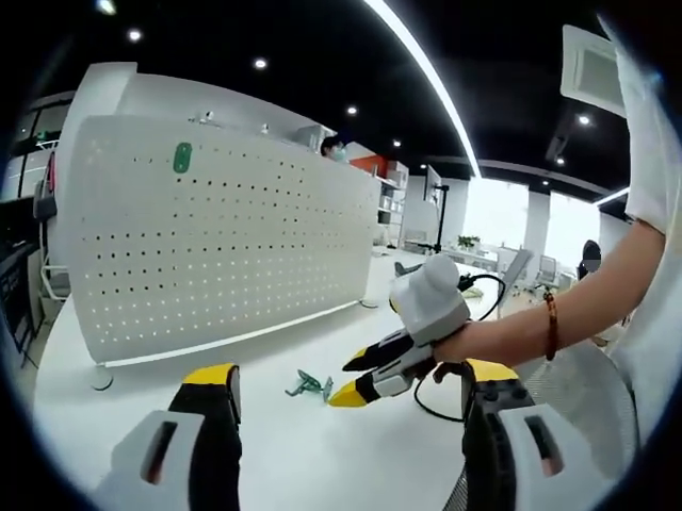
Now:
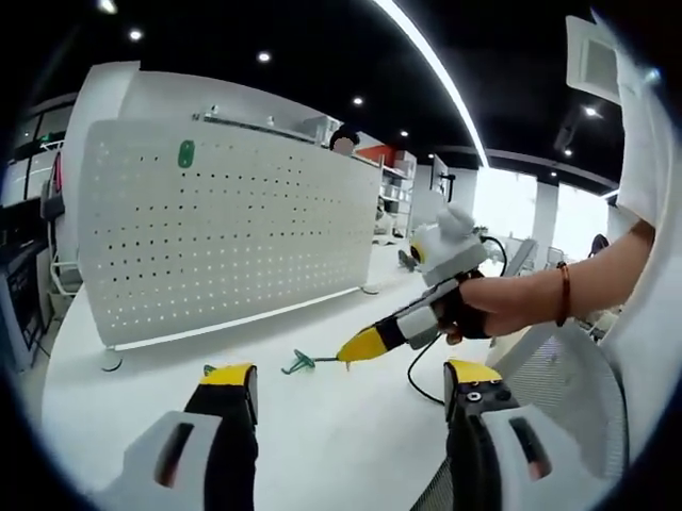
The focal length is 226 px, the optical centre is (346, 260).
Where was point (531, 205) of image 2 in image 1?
[523, 214]
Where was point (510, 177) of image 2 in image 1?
[502, 186]
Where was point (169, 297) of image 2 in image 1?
[162, 312]
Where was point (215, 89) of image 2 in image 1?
[211, 96]
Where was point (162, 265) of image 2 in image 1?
[154, 277]
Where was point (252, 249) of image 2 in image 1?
[250, 262]
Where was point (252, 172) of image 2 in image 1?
[250, 181]
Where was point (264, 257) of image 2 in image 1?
[263, 270]
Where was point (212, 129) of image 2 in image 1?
[210, 132]
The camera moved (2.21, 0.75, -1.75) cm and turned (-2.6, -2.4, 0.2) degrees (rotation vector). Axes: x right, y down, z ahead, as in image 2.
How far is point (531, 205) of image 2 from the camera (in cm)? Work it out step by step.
Match in image 1: (523, 214)
Lens distortion: too large to triangulate
Estimated depth ≈ 406.1 cm
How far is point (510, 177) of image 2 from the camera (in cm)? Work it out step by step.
Match in image 1: (502, 186)
Lens distortion: too large to triangulate
Estimated depth ≈ 428.3 cm
